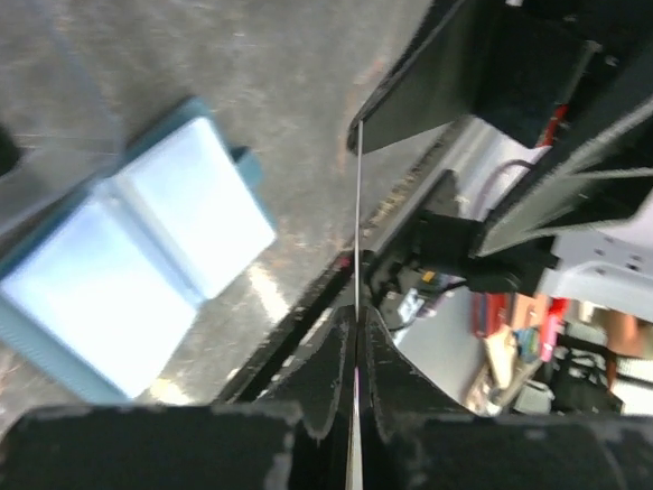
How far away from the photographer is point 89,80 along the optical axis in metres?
0.246

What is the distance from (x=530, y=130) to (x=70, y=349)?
0.237 metres

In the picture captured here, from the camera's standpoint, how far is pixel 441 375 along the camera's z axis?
0.656m

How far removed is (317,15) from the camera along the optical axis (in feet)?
1.191

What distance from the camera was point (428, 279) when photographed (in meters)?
0.548

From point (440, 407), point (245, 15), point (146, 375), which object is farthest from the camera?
point (245, 15)

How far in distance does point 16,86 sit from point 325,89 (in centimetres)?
21.6

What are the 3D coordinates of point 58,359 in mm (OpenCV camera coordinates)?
(-128, 55, 240)

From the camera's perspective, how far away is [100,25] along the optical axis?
246 mm

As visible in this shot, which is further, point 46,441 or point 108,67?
point 108,67

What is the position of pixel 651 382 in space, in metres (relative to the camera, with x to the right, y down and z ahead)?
(1.512, 0.643, 2.119)

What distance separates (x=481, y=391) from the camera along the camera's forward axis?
0.766 meters

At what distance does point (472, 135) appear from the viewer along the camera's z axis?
2.052 feet

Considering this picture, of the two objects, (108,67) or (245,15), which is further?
(245,15)

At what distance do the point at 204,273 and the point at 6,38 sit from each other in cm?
14.5

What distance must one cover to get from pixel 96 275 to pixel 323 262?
19.9cm

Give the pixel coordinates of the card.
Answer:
(356,223)

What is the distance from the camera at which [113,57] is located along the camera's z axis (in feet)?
0.829
